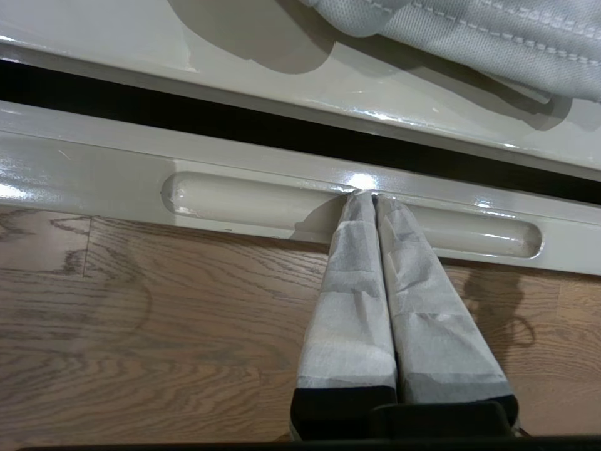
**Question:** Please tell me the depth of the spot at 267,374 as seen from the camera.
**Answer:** ~28.3 in.

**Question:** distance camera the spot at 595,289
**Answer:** ~32.8 in.

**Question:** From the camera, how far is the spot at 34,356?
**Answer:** ~25.9 in.

